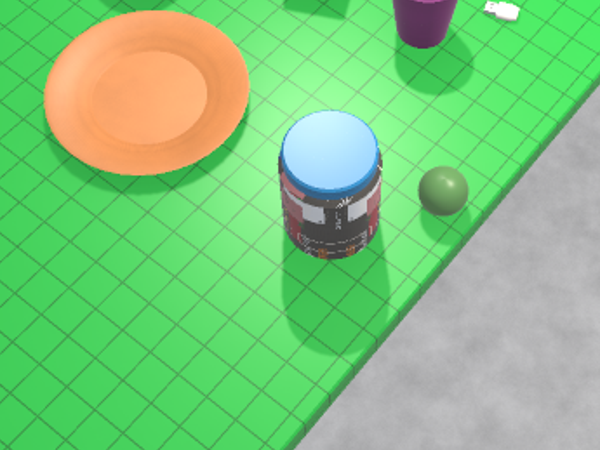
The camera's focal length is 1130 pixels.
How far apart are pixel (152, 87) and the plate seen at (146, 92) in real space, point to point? about 0.7 cm
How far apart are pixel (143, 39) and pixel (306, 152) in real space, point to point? about 26.2 cm
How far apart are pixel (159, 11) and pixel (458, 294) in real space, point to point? about 77.2 cm
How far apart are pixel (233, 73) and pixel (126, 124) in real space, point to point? about 10.3 cm
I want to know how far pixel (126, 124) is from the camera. about 100.5 cm
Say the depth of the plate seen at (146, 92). about 102.0 cm
